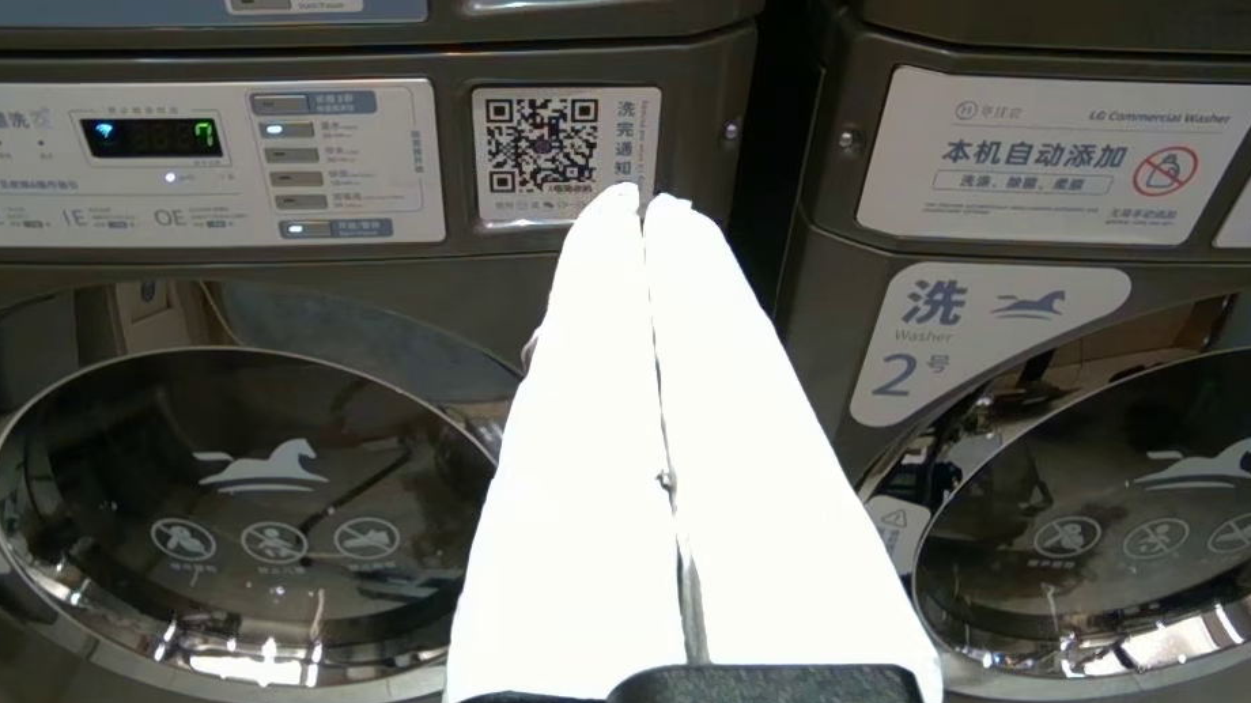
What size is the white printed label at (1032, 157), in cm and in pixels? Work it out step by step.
Actual size ~ 19.2 cm
Endpoints: (875, 149), (1225, 169)
Size in pixels = sqrt((1225 - 875)**2 + (169 - 149)**2) = 351 px
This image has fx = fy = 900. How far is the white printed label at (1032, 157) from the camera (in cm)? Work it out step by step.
Distance = focal length * actual size / size in pixels = 900 * 19.2 / 351 = 49.2 cm
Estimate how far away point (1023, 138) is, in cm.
48.4
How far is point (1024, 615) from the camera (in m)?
0.828
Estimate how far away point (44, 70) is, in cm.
44.4
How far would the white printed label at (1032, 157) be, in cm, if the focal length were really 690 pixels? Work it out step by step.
Distance = focal length * actual size / size in pixels = 690 * 19.2 / 351 = 37.7 cm
